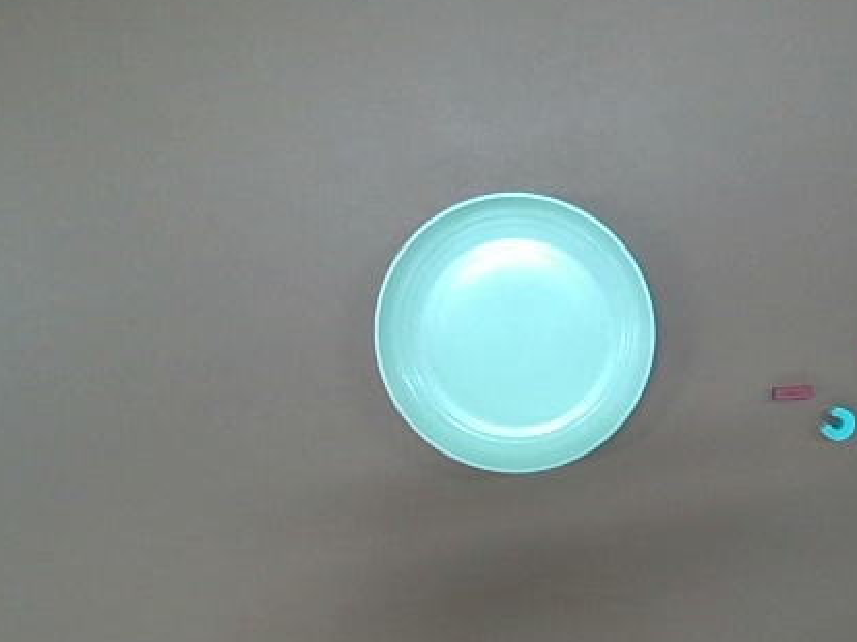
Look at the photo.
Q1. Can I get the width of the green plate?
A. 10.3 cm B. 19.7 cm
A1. B

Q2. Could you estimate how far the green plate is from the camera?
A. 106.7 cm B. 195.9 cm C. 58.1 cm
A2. C

